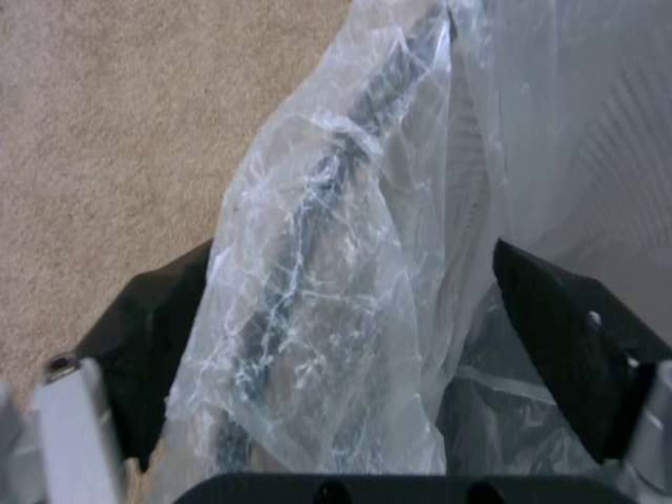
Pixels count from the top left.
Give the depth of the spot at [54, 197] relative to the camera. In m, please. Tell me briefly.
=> The spot at [54, 197] is at a depth of 0.318 meters.
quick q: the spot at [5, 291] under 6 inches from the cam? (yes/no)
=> no
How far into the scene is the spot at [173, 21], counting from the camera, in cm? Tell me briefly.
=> The depth of the spot at [173, 21] is 34.7 centimeters.
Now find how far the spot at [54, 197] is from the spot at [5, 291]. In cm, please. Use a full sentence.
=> The direct distance between the spot at [5, 291] and the spot at [54, 197] works out to 7.4 centimeters.
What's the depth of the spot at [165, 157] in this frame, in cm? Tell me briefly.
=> The depth of the spot at [165, 157] is 31.9 centimeters.
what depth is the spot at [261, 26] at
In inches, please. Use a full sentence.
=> The spot at [261, 26] lies at roughly 13.3 inches from the camera.
